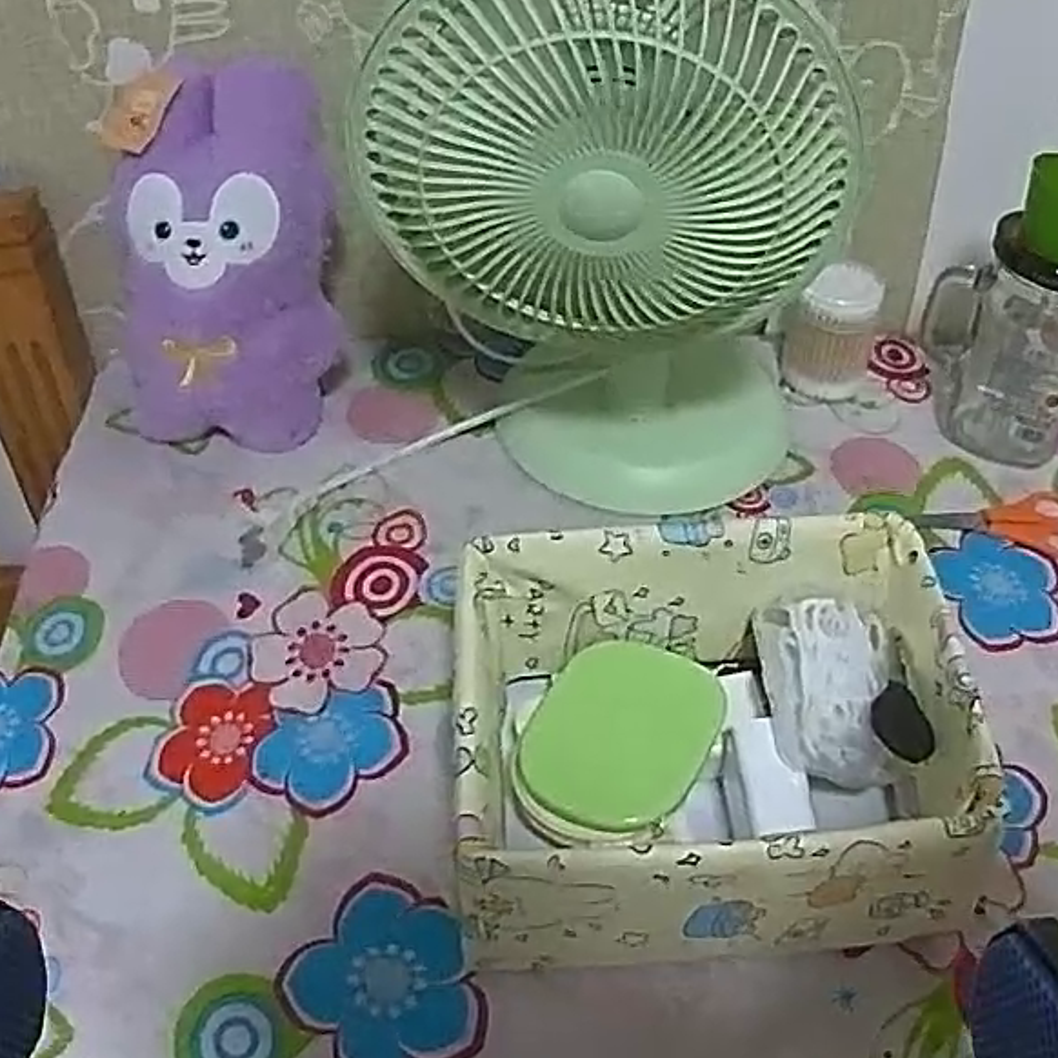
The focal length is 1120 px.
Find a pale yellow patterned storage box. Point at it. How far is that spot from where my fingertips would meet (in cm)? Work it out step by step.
Where the fingertips would meet: at (498, 879), depth ≈ 13.1 cm
Pale yellow patterned storage box: at (686, 588), depth ≈ 47.3 cm
Ahead = object depth - fingertip depth = 47.3 - 13.1 = 34.2 cm
Right of the fingertips ≈ 8.0 cm
Down from the fingertips ≈ -3.5 cm
Distance = √(ahead² + right² + down²) = √(34.2² + 8.0² + (-3.5)²) = 35.3 cm
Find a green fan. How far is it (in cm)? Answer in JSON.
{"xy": [604, 137], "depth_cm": 39.9}
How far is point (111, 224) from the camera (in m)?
0.593
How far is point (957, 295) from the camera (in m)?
0.596
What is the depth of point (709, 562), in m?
0.465
